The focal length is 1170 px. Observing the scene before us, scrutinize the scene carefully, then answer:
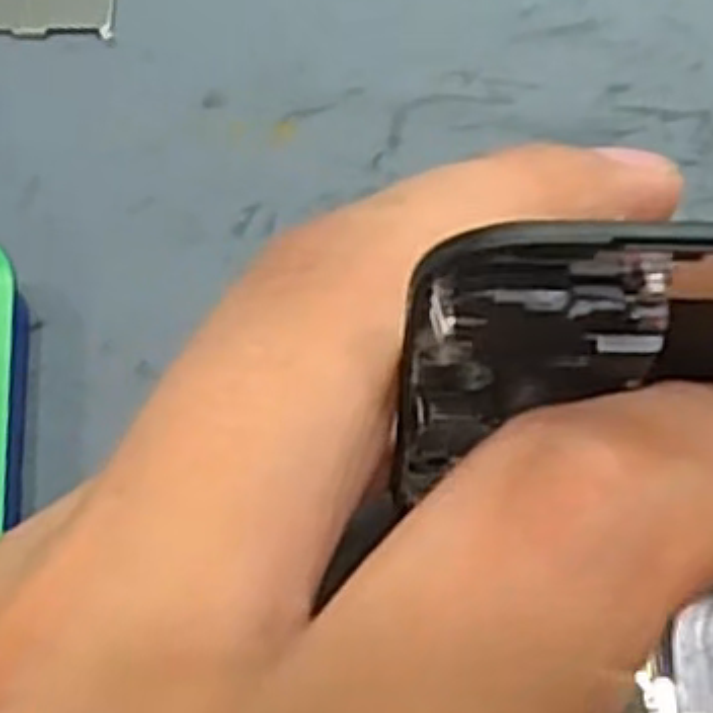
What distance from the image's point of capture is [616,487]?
86mm

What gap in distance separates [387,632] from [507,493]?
0.013m

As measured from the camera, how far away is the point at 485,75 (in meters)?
0.184

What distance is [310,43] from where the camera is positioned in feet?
0.607

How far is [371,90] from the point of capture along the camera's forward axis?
0.599 ft

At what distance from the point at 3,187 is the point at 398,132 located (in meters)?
0.061

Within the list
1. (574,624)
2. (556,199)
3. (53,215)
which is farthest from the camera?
(53,215)

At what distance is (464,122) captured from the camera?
7.14 inches

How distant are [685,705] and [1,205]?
11.5cm

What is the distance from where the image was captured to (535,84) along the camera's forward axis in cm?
18.3

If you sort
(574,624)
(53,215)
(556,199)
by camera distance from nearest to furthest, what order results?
(574,624)
(556,199)
(53,215)

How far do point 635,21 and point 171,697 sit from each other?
142 millimetres

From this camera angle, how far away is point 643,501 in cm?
8.7

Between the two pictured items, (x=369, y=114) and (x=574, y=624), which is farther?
(x=369, y=114)

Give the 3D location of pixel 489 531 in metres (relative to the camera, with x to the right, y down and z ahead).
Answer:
(0.009, 0.012, 0.085)

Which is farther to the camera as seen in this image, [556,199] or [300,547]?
[556,199]

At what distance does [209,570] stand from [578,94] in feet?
0.381

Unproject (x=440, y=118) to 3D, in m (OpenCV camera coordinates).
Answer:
(0.013, -0.037, 0.182)

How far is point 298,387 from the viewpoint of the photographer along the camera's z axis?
0.329 feet

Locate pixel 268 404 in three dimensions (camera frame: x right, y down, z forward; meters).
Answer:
(-0.007, 0.004, 0.099)

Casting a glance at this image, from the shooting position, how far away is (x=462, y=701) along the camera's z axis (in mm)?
80

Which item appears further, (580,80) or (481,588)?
(580,80)

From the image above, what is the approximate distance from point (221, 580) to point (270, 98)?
0.349 ft
